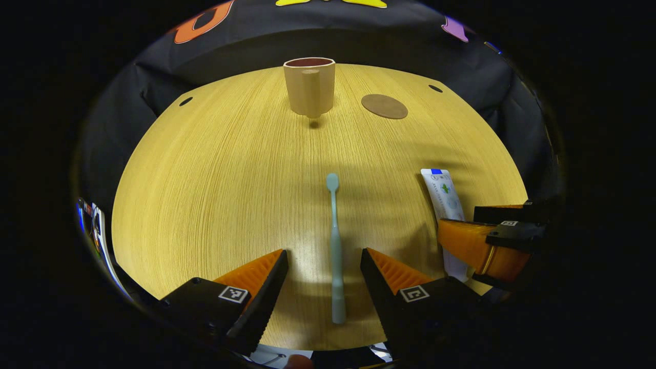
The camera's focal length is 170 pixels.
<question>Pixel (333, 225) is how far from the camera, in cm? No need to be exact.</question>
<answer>Approximately 15 cm</answer>
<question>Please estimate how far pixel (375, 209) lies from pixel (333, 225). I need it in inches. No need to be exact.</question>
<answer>Approximately 2 in</answer>
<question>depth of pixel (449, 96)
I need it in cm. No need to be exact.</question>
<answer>Approximately 32 cm</answer>
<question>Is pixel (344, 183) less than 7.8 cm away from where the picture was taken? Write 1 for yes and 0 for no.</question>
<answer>0</answer>
